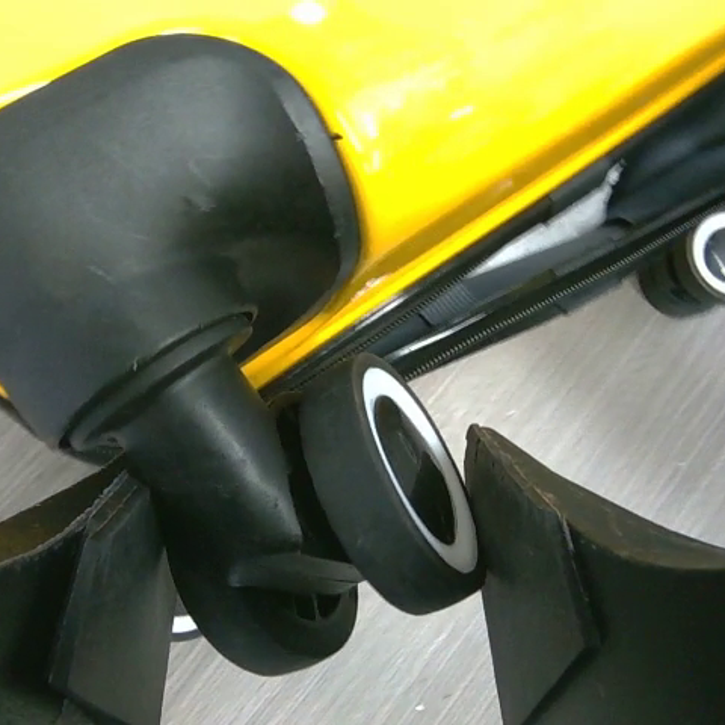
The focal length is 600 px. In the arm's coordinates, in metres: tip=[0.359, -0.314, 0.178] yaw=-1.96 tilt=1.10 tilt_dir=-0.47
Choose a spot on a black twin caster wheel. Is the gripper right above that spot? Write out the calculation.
Black twin caster wheel: pixel (724, 263)
Where the gripper would land: (330, 438)
Error right in the picture ≈ 0.235 m
Error up in the picture ≈ 0.109 m
Picture right, in the arm's axes = (cos(yaw), sin(yaw)) = (cos(-1.96), sin(-1.96)) = (-0.379, -0.925)
Picture up, in the arm's axes = (-sin(yaw), cos(yaw)) = (0.925, -0.379)
Move = error right · picture right + error up · picture up = 0.235 · (-0.379, -0.925) + 0.109 · (0.925, -0.379) = (0.012, -0.259) m
Goal = tip + move = (0.359, -0.314) + (0.012, -0.259) = (0.371, -0.573) m
Distance to move = √(0.012² + (-0.259)²) = 0.259 m
Lined up (within 0.02 m)? 0.259 ≥ 0.02, so no
